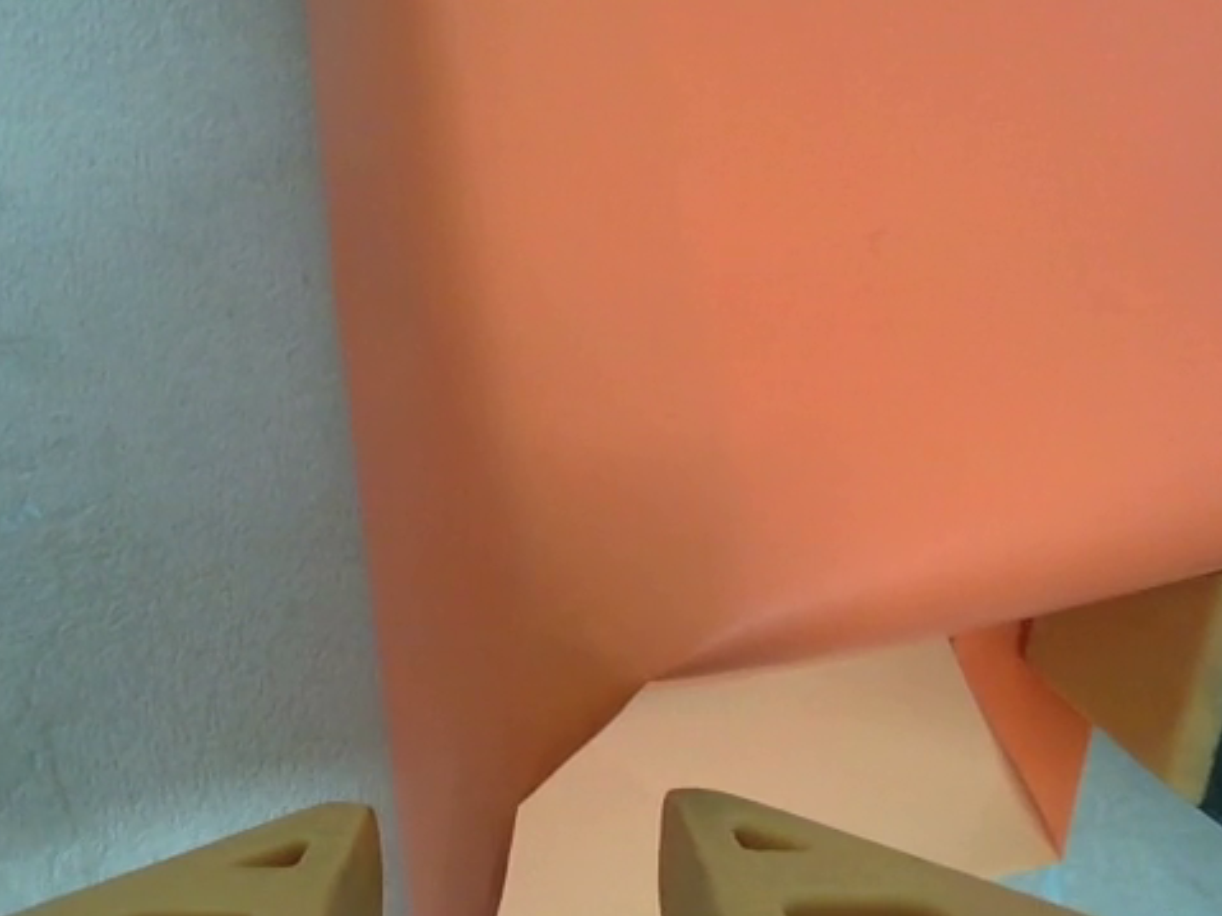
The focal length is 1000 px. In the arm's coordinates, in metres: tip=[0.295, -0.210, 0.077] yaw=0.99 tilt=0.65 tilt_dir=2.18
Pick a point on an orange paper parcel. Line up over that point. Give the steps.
Orange paper parcel: pixel (672, 251)
Going straight down, the gripper lands at: (407, 756)
Gap right in the image ≈ 0.009 m
Gap up in the image ≈ 0.052 m
Image right, in the arm's axes = (cos(yaw), sin(yaw)) = (cos(0.99), sin(0.99)) = (0.549, 0.836)
Image up, in the arm's axes = (-sin(yaw), cos(yaw)) = (-0.836, 0.549)
Move = gap right × image right + gap up × image up = 0.009 × (0.549, 0.836) + 0.052 × (-0.836, 0.549) = (-0.039, 0.036) m
Goal = tip + move = (0.295, -0.210) + (-0.039, 0.036) = (0.256, -0.174) m
Distance to move = √((-0.039)² + 0.036²) = 0.053 m
Already lined up (within 0.02 m)? 0.053 ≥ 0.02, so no
